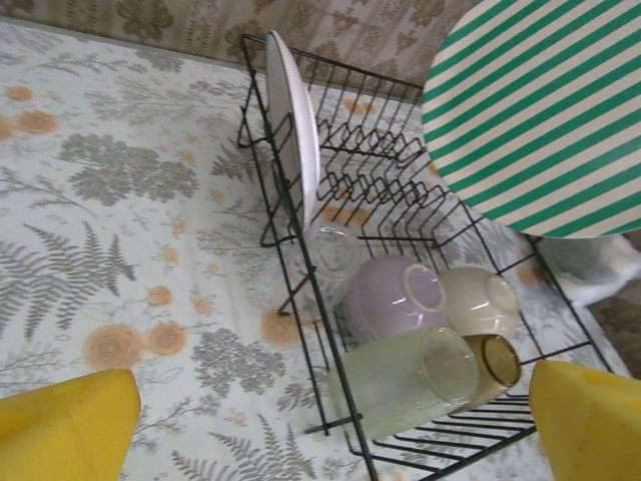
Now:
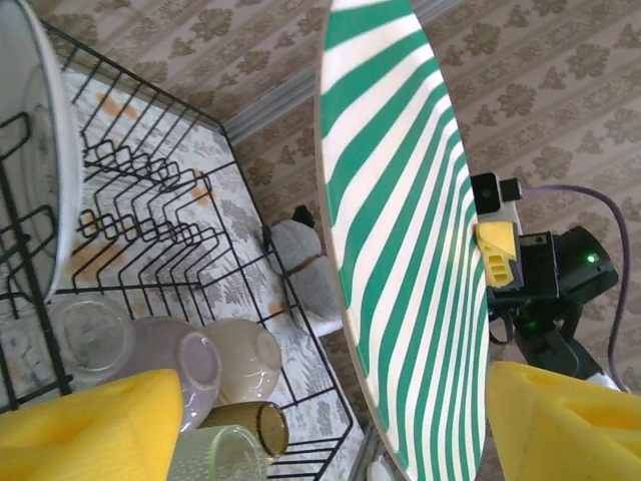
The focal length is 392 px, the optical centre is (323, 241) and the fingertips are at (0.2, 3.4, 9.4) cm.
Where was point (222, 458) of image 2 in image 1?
[429, 346]
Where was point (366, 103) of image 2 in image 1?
out of view
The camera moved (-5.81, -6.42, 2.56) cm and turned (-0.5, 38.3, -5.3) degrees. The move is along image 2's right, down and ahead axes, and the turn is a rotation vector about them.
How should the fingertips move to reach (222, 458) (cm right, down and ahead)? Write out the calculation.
Same point in image 1: (429, 346)
Lens distortion: small
With the camera's turn undone = (429, 346) rotated by (0.5, -38.3, 5.3) degrees = (144, 345)
Shift in y = 345 - 458 = -113 px
Pixels from centre = 345 - 241 = 104 px
Depth = (focal length · move down - pixels from centre · move ahead) / shift = (392 · (-6.42) - 104 · 2.56) / (-113) = (-2516.64 - 266.24) / (-113) = -2782.88 / (-113) = 24.6 cm
Right of the camera ≈ -6.5 cm
Down from the camera ≈ 13.8 cm
Offset = (right, down, depth) - fingertips = (-6.5, 13.8, 24.6) - (0.2, 3.4, 9.4) = (-6.7, 10.4, 15.2) cm
Is that point where the fingertips would close? no
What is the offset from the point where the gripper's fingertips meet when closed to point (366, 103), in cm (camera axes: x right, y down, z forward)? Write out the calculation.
Same point in image 1: out of view, so can't triangulate
Depth ≈ 13.9 cm
Right of the camera = (x - centre x) · depth / focal length = (366 - 323) · 13.9 / 392 = 1.5 cm
Down from the camera = (y - centre y) · depth / focal length = (103 - 241) · 13.9 / 392 = -4.9 cm
Offset = (right, down, depth) - fingertips = (1.5, -4.9, 13.9) - (0.2, 3.4, 9.4) = (1.3, -8.3, 4.5) cm
Is that point where the fingertips would close? no
